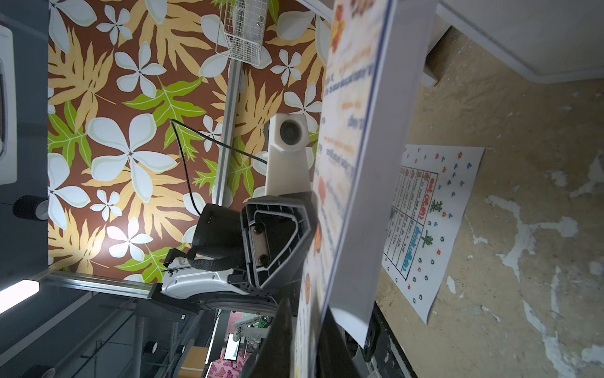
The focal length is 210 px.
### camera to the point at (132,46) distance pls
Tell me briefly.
62.2 cm, roughly.

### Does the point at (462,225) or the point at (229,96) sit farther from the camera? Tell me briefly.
The point at (229,96).

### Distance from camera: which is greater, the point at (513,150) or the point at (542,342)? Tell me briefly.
Probably the point at (513,150).

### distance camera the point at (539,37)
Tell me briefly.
Roughly 14.5 cm from the viewpoint.

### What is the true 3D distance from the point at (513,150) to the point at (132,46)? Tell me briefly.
~88.7 cm

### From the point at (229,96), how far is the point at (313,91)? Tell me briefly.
About 26.1 cm.

